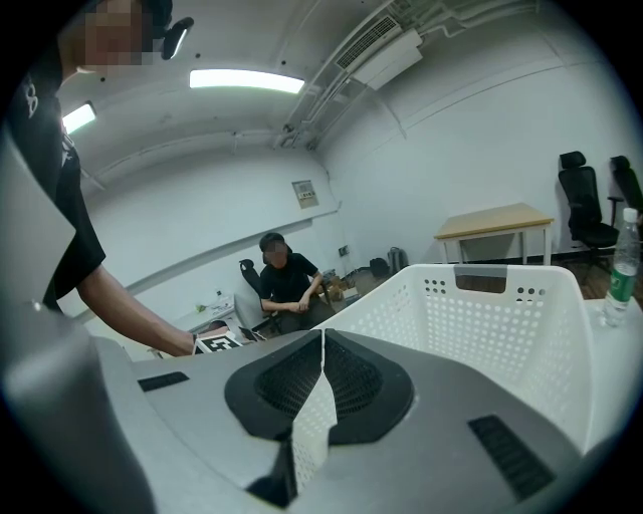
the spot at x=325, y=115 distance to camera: 2.4 metres.
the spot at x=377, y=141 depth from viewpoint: 2.1 metres.
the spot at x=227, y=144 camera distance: 2.0 metres.
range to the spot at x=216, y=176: 2.0 metres.
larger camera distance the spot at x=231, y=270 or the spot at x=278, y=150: The spot at x=278, y=150.
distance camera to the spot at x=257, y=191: 2.4 metres.
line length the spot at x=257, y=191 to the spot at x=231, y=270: 1.4 metres.
